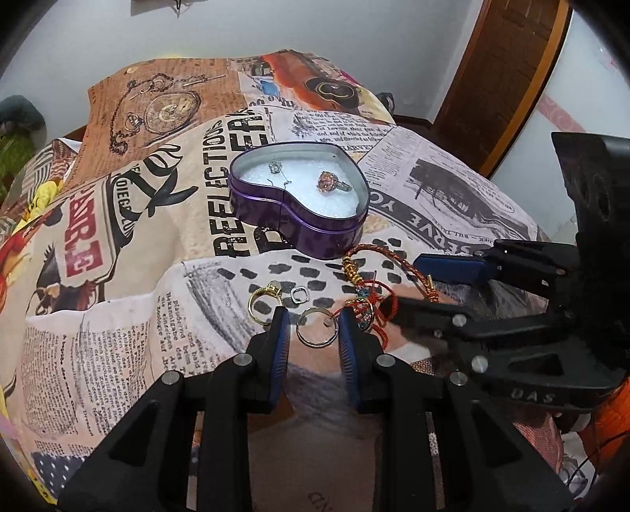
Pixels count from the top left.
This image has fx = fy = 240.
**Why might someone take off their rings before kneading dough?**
To keep dough from sticking to them

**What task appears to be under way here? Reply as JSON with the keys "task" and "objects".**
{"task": "picking up jewellery, probably to put it in the box", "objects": ["rings", "red cord", "heart-shaped box"]}

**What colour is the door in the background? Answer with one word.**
Brown

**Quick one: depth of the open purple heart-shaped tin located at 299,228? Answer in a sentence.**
The camera is separated from the open purple heart-shaped tin located at 299,228 by 14.6 centimetres.

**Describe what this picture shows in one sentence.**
Black gripper jaws reach over a cloth printed with newspaper text and pictures, where rings and a red cord lie near an open heart-shaped box holding more jewellery, with a second black gripper at the right.

